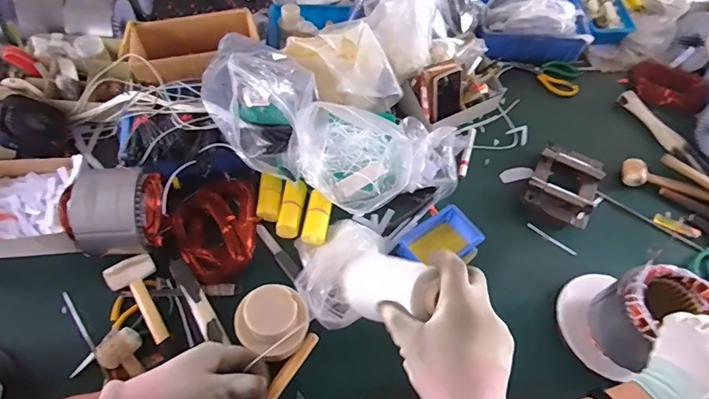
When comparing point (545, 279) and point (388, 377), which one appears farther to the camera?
point (545, 279)

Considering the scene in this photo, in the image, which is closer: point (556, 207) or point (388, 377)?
point (388, 377)

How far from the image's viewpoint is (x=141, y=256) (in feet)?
2.76

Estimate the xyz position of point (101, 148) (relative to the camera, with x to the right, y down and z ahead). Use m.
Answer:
(-0.578, -0.117, 1.039)

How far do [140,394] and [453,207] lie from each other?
673 mm

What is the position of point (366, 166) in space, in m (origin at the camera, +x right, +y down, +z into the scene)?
(0.024, -0.065, 0.908)

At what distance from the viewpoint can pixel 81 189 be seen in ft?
2.60

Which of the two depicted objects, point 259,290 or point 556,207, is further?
point 556,207

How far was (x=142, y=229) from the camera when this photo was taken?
0.79 metres

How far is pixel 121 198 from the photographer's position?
77.5cm

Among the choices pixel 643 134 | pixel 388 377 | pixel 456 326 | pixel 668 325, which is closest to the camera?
pixel 456 326

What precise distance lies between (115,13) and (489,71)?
34.62 inches

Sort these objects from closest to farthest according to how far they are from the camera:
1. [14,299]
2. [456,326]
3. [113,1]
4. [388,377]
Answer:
[456,326] → [388,377] → [14,299] → [113,1]

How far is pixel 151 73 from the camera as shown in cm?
97.7

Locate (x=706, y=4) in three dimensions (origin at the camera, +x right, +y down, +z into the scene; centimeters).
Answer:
(96.9, -53.5, 124.8)

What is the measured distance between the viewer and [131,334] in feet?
2.55

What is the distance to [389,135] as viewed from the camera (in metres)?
0.93

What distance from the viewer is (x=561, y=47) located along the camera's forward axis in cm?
121.9

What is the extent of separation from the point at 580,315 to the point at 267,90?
0.71 meters

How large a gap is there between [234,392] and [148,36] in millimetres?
885

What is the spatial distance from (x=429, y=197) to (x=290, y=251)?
31.4 centimetres

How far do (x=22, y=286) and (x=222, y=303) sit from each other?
0.40m

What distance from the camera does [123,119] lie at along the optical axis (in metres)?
0.94
